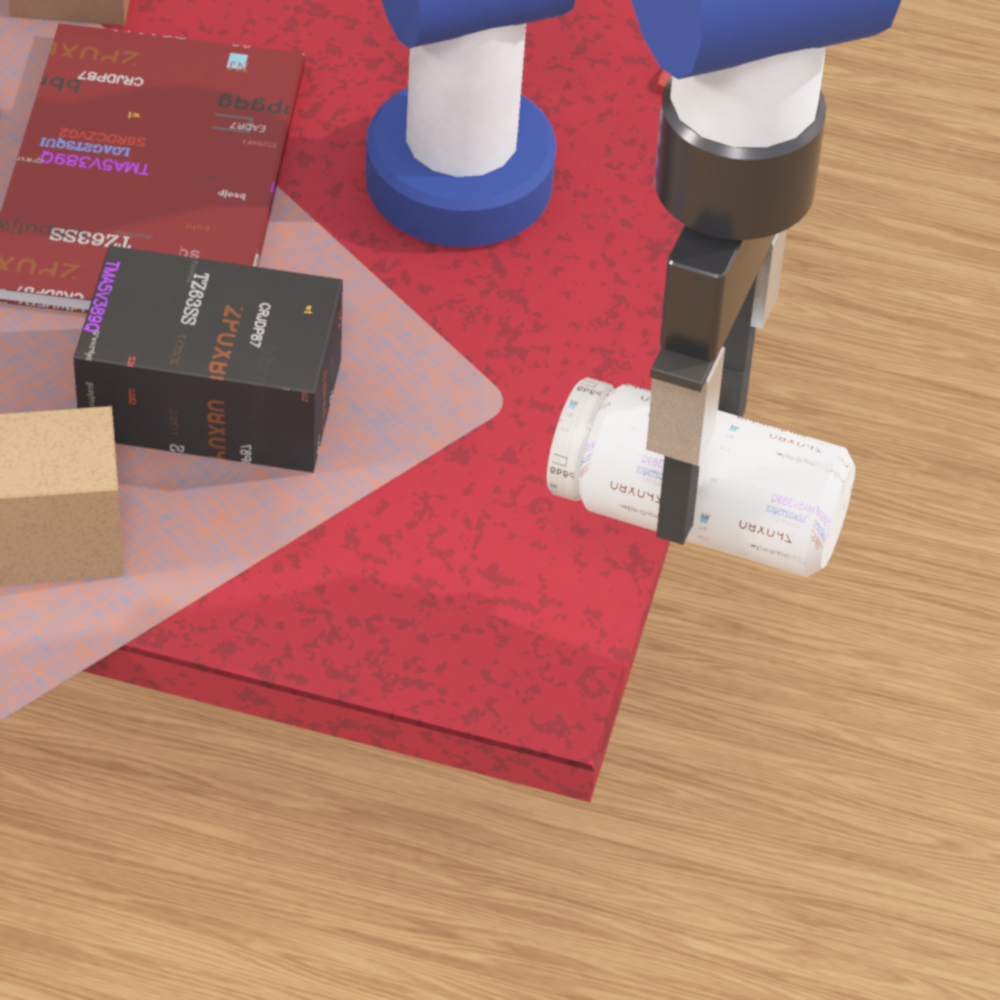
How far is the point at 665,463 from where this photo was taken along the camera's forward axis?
4.397ft

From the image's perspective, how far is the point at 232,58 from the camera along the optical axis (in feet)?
5.577

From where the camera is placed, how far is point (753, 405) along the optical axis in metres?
2.412

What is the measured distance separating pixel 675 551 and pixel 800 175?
43.01 inches

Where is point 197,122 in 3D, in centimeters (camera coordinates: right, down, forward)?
(-16.2, -20.2, 166.7)

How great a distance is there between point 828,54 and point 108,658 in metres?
1.365

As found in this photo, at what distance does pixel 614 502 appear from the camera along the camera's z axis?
1.393 m

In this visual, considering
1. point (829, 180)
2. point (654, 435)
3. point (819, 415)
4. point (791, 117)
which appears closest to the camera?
point (791, 117)

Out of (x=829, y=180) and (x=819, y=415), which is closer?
(x=819, y=415)

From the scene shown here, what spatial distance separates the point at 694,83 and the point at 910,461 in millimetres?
1207

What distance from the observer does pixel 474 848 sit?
84.35 inches

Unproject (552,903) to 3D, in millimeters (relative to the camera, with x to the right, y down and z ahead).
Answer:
(36, 275, 2118)

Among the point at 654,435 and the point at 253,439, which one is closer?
the point at 654,435

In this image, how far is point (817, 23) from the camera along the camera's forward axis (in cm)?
116.8

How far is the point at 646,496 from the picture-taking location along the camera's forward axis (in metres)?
1.384

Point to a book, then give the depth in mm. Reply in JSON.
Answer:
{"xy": [143, 158], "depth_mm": 1648}

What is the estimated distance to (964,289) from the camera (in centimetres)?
250.2

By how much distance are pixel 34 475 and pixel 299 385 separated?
136 mm
